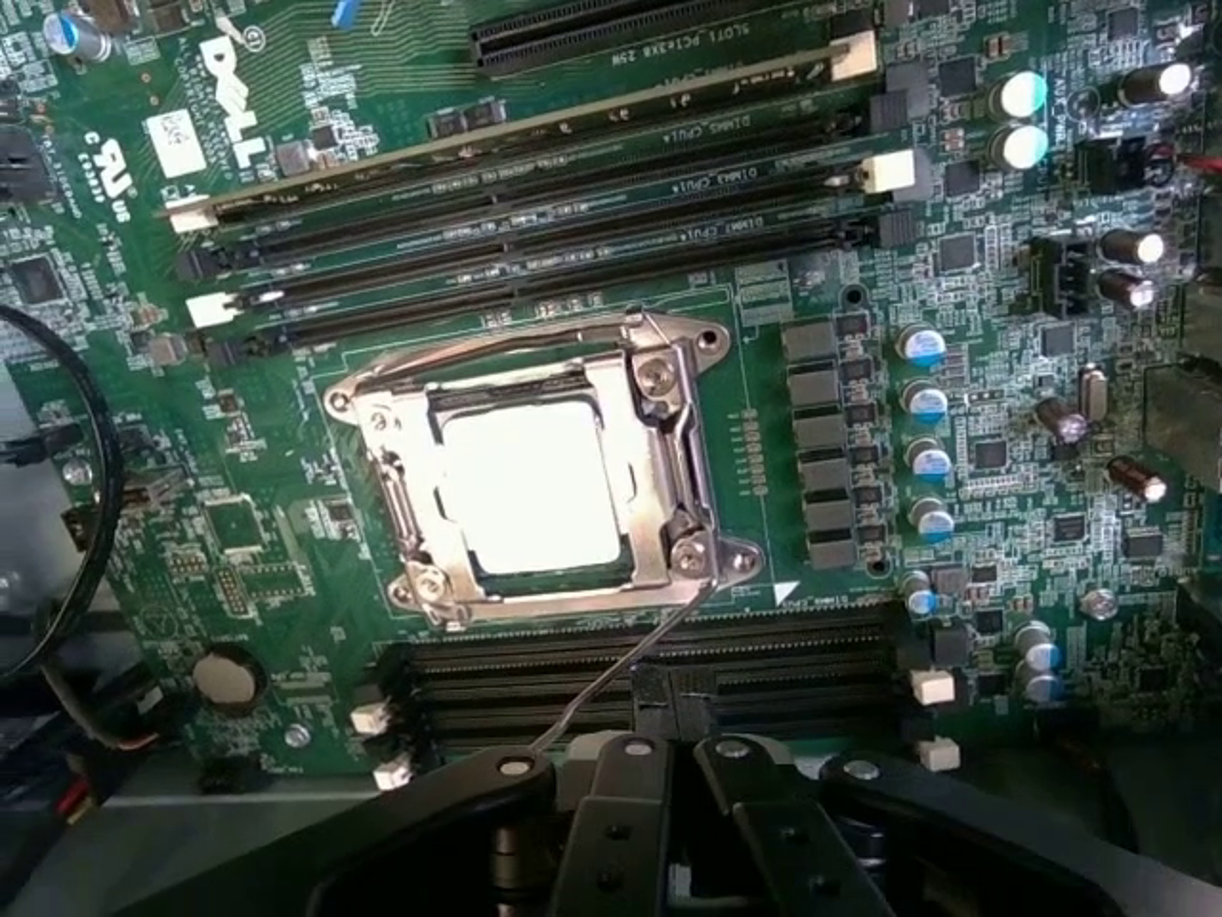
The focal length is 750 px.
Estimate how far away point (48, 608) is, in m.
0.254
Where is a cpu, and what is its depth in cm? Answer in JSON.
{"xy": [529, 488], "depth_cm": 18.5}
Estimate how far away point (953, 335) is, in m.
0.164
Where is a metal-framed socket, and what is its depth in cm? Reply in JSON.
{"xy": [678, 461], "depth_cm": 17.7}
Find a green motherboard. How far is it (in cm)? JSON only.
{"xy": [251, 518], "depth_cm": 21.2}
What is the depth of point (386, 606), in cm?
21.6
